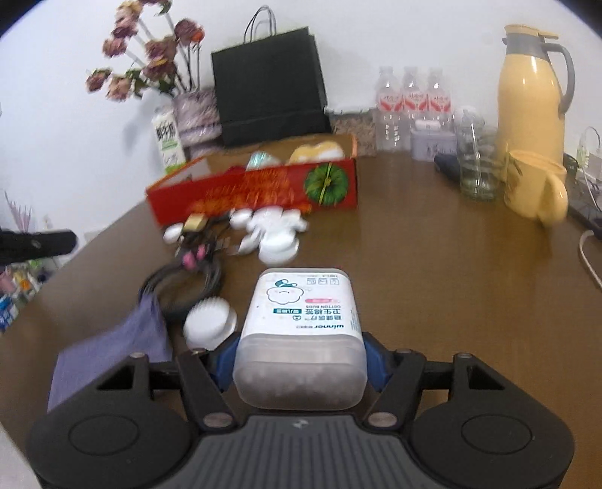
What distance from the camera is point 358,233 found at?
0.310 meters

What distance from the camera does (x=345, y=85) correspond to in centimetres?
58.6

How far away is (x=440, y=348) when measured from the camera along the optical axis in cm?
16.9

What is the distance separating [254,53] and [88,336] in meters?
0.631

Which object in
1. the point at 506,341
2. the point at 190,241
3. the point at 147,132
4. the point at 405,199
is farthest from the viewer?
the point at 147,132

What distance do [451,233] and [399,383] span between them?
0.264 meters

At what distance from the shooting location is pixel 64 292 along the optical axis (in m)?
0.319

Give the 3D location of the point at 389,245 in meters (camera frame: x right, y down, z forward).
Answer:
(0.091, -0.026, 0.280)

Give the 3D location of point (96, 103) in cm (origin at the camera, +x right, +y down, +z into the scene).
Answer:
(-77.7, -63.5, 70.1)

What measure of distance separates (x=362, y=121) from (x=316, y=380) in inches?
23.44

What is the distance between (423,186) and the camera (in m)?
0.405

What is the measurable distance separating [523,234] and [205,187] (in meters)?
0.427

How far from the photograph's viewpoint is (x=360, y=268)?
10.08 inches

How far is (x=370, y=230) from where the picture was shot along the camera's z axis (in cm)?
31.0

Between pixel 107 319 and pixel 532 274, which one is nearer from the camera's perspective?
pixel 532 274

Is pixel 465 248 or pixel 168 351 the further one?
pixel 465 248

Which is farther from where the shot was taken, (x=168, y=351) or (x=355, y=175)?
(x=355, y=175)

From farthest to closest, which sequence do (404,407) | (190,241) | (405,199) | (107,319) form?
(405,199) > (190,241) > (107,319) > (404,407)

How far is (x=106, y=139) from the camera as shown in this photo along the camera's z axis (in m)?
0.787

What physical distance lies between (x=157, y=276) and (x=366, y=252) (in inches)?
8.68

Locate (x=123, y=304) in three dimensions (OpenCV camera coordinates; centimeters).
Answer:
(-19.9, 3.8, 26.5)

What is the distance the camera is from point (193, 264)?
279 millimetres

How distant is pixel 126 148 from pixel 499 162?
108.7 centimetres
